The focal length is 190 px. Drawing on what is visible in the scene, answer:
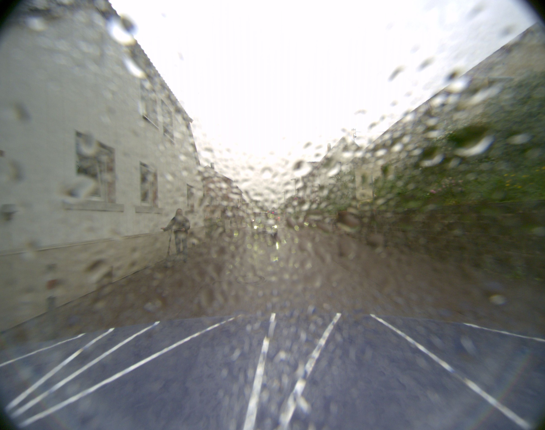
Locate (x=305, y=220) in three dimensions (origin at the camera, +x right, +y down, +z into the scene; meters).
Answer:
(3.72, 0.67, 21.44)

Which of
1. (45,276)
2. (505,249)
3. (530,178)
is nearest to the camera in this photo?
(45,276)

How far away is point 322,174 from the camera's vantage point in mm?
25431

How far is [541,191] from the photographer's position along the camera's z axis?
3871 mm

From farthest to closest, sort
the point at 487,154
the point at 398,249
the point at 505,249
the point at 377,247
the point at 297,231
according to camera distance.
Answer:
the point at 297,231 > the point at 377,247 > the point at 398,249 > the point at 487,154 > the point at 505,249

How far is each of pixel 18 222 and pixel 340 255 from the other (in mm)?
7447

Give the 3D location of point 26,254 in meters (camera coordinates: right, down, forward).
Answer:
(-3.51, 0.57, 2.79)

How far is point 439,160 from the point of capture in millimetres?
6467

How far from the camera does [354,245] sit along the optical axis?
869 cm

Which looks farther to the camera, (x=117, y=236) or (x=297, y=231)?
(x=297, y=231)

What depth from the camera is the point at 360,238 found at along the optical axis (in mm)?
9635

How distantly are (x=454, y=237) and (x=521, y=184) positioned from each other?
1.57 m

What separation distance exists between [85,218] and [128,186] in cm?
154

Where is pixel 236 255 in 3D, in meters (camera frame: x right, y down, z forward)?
(-1.49, 1.69, 7.95)

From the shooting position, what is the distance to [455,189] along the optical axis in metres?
5.65

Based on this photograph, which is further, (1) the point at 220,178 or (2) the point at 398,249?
(1) the point at 220,178

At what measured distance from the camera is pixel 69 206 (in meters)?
3.44

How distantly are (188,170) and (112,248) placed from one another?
565 cm

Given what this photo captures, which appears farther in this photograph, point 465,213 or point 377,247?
point 377,247

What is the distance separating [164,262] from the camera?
573cm

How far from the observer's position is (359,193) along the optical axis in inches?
751

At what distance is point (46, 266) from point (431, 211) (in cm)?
909

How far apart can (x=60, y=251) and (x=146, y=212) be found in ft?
8.21
